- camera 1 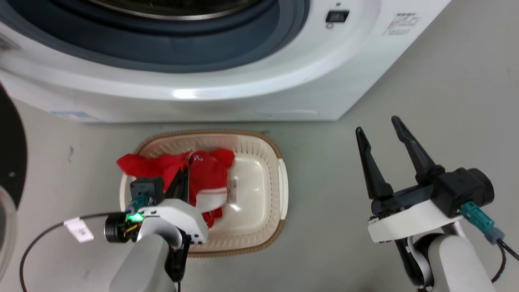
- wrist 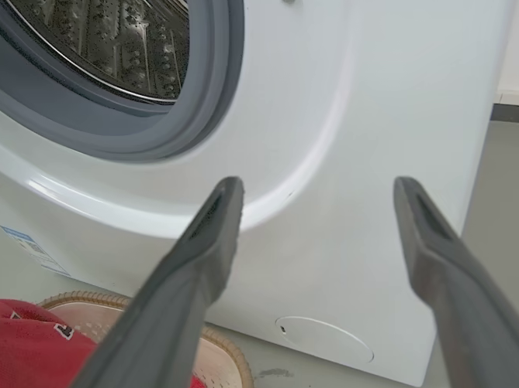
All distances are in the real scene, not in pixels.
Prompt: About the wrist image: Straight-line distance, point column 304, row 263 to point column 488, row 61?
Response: 8.8 inches.

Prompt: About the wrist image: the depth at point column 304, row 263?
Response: 13.0 inches.

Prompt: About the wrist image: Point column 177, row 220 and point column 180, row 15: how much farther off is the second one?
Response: 10.2 inches.

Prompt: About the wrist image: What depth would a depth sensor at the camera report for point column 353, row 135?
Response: 8.2 inches.

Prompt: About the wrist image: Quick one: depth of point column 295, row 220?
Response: 11.4 inches.

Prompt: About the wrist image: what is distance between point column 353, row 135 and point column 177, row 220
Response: 9.4 inches.

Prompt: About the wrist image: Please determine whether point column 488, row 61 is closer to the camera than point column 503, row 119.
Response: Yes.

